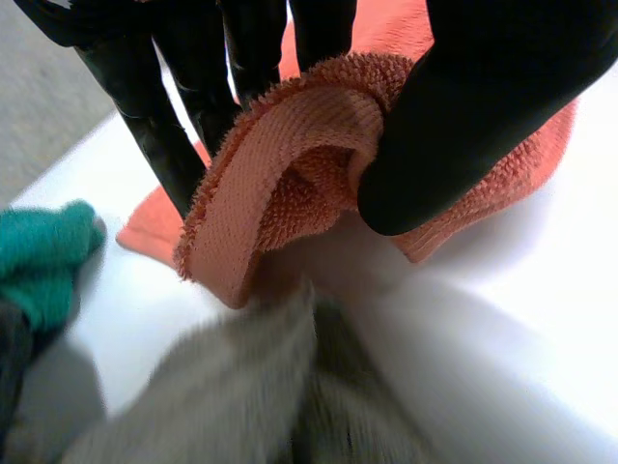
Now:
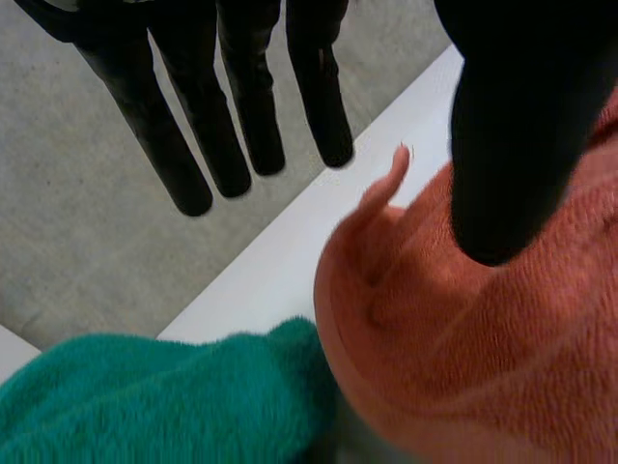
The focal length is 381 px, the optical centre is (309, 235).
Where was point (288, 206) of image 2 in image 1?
[107, 119]
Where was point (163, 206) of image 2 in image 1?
out of view
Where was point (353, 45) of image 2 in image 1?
out of view
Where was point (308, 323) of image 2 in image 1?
[84, 203]
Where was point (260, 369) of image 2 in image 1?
[30, 222]
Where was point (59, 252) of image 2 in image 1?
out of view
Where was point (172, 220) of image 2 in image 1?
out of view
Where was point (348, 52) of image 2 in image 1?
out of view
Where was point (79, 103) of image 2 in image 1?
out of view
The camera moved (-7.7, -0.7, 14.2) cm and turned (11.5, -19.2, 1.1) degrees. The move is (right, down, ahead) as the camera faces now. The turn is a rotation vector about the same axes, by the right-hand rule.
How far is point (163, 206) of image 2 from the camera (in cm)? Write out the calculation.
In image 1: out of view, so can't triangulate
Depth ≈ 52.9 cm
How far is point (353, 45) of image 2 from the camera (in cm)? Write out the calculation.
In image 1: out of view, so can't triangulate
Depth ≈ 58.0 cm
